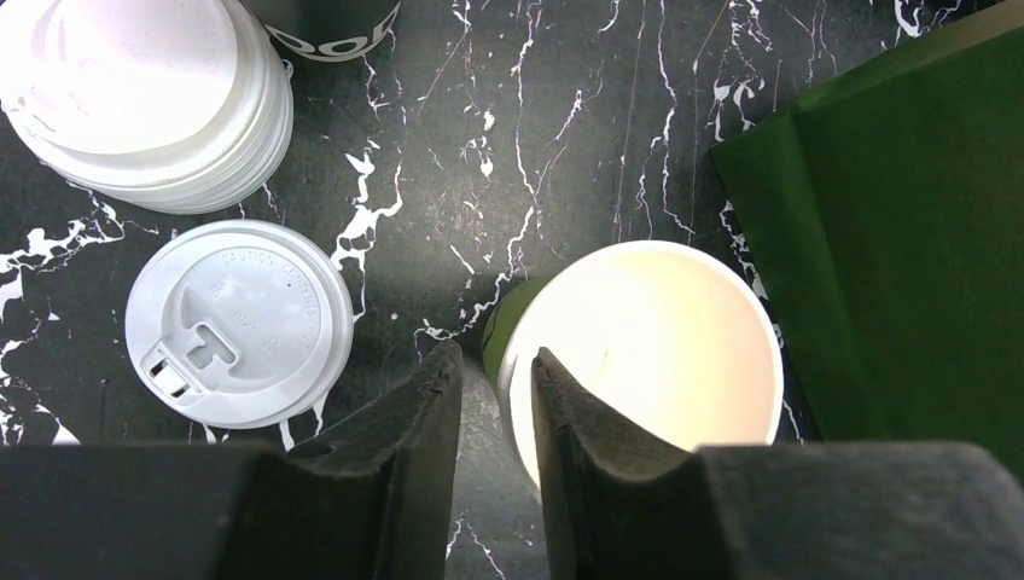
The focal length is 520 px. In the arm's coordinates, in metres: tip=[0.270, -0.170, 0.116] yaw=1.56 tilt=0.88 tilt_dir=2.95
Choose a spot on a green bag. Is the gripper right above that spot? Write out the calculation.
Green bag: pixel (872, 178)
Going straight down, the gripper lands at: (494, 357)
Offset right in the picture: about 0.142 m
Offset up in the picture: about 0.060 m
Picture right, in the arm's axes = (cos(yaw), sin(yaw)) = (cos(1.56), sin(1.56)) = (0.011, 1.000)
Picture up, in the arm's axes = (-sin(yaw), cos(yaw)) = (-1.000, 0.011)
Move = offset right * picture right + offset up * picture up = 0.142 * (0.011, 1.000) + 0.060 * (-1.000, 0.011) = (-0.058, 0.143) m
Target = tip + move = (0.270, -0.170) + (-0.058, 0.143) = (0.212, -0.027) m
Length of the move = sqrt((-0.058)^2 + 0.143^2) = 0.154 m
Lined up (within 0.02 m)? 0.154 >= 0.02, so no
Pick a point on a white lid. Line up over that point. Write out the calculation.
White lid: pixel (239, 305)
Going straight down, the gripper lands at: (494, 357)
Offset right in the picture: about -0.090 m
Offset up in the picture: about 0.012 m
Picture right, in the arm's axes = (cos(yaw), sin(yaw)) = (cos(1.56), sin(1.56)) = (0.011, 1.000)
Picture up, in the arm's axes = (-sin(yaw), cos(yaw)) = (-1.000, 0.011)
Move = offset right * picture right + offset up * picture up = -0.090 * (0.011, 1.000) + 0.012 * (-1.000, 0.011) = (-0.013, -0.090) m
Target = tip + move = (0.270, -0.170) + (-0.013, -0.090) = (0.257, -0.260) m
Length of the move = sqrt((-0.013)^2 + (-0.090)^2) = 0.091 m
Lined up to begin with (within 0.02 m)? 0.091 >= 0.02, so no
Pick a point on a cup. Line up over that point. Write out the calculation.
Cup: pixel (649, 317)
Going straight down, the gripper lands at: (494, 357)
Offset right in the picture: about 0.073 m
Offset up in the picture: about 0.008 m
Picture right, in the arm's axes = (cos(yaw), sin(yaw)) = (cos(1.56), sin(1.56)) = (0.011, 1.000)
Picture up, in the arm's axes = (-sin(yaw), cos(yaw)) = (-1.000, 0.011)
Move = offset right * picture right + offset up * picture up = 0.073 * (0.011, 1.000) + 0.008 * (-1.000, 0.011) = (-0.007, 0.073) m
Target = tip + move = (0.270, -0.170) + (-0.007, 0.073) = (0.263, -0.097) m
Length of the move = sqrt((-0.007)^2 + 0.073^2) = 0.073 m
Lined up to begin with (within 0.02 m)? 0.073 >= 0.02, so no
